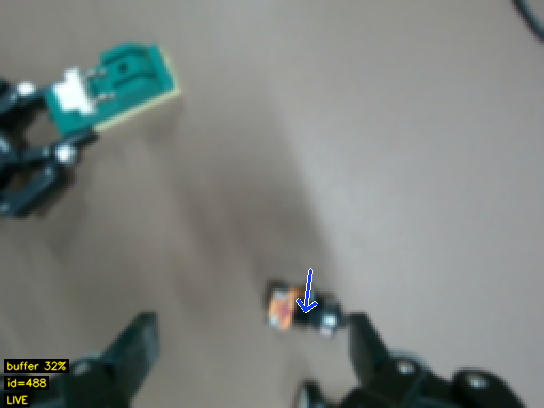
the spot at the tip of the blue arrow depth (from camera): 0.30 meters
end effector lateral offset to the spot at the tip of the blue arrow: Right by 0.04 meters
